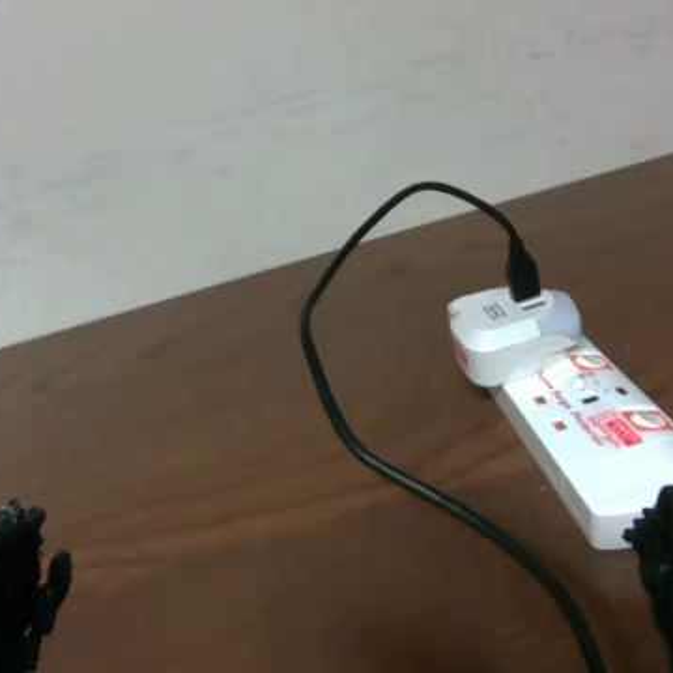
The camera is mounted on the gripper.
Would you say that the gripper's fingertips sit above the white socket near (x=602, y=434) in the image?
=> no
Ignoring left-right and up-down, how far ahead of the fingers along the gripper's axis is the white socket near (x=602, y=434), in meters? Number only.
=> 0.170
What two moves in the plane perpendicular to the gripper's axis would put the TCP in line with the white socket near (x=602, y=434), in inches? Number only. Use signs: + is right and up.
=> [5.1, -3.6]
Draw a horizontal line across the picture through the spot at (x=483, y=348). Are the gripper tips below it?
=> yes
